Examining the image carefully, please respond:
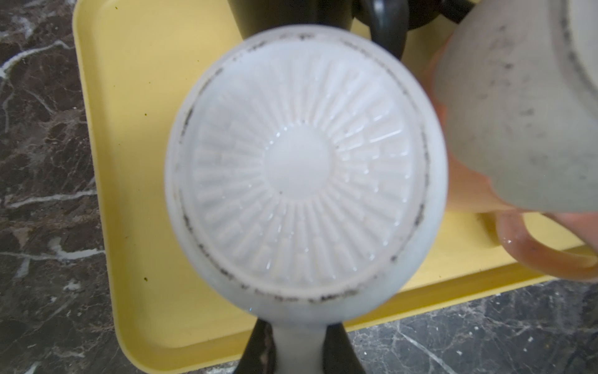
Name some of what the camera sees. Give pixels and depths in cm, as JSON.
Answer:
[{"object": "ribbed white mug", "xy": [298, 162], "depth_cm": 6.7}]

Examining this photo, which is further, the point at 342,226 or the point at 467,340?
the point at 467,340

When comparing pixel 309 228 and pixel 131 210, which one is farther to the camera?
pixel 131 210

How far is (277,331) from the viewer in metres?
0.06

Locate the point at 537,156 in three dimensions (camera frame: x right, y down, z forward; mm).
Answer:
(72, -9, 62)

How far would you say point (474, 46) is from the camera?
2.76 inches

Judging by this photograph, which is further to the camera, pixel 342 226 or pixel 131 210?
pixel 131 210

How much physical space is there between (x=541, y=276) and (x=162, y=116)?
0.27 metres

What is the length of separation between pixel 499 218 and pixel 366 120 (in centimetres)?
12.3

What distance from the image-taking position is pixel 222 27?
0.16 m

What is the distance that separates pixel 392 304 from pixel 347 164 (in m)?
0.11

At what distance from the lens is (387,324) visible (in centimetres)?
14.0

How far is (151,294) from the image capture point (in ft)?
0.48

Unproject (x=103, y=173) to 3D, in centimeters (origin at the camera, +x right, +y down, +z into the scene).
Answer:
(-13.7, -0.9, 14.8)

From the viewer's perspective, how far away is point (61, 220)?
0.522 ft

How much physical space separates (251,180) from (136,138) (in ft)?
0.47

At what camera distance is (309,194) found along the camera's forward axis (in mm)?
65

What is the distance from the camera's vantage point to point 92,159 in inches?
6.37
